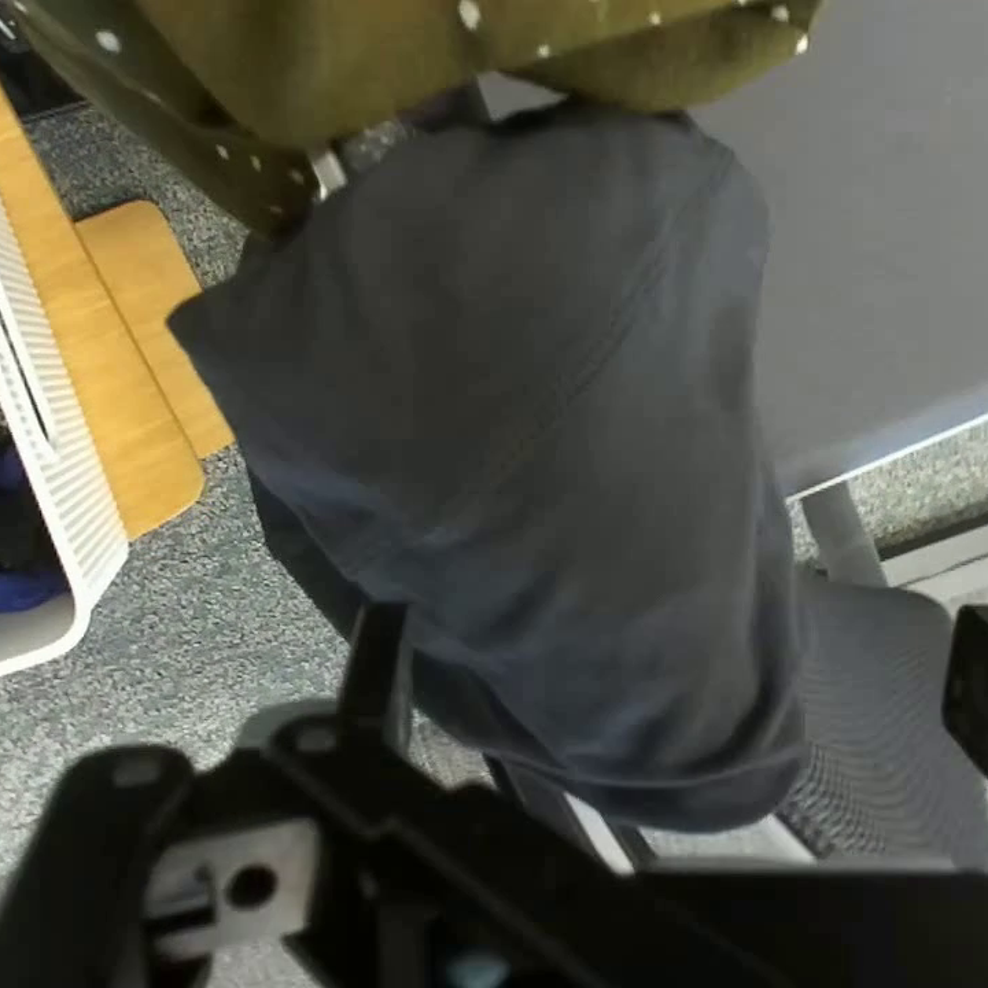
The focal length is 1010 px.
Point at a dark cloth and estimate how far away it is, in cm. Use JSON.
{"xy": [546, 454], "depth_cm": 17.4}
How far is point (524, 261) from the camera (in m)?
0.174
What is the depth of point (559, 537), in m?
0.180
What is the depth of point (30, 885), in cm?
9.1
